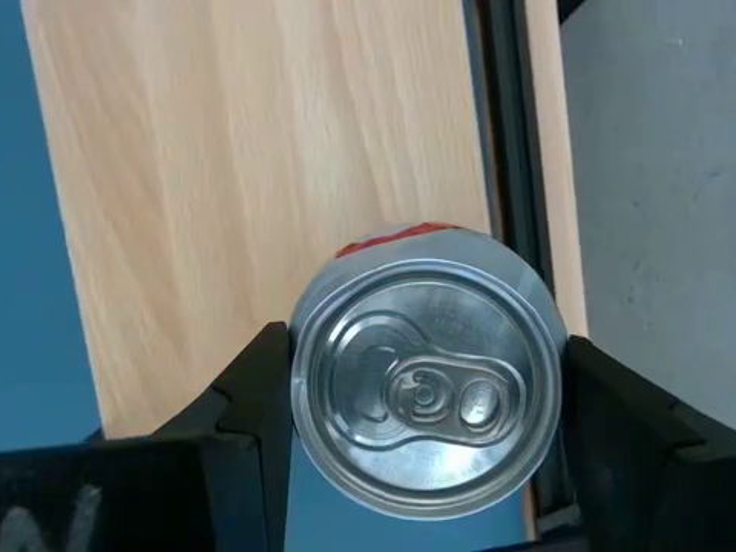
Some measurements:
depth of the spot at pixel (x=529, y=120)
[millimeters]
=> Roughly 270 millimeters.
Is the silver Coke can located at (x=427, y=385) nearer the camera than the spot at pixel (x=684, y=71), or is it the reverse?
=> The silver Coke can located at (x=427, y=385).
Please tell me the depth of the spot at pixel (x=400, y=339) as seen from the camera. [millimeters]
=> Roughly 94 millimeters.
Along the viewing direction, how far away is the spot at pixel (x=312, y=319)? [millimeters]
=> Roughly 95 millimeters.
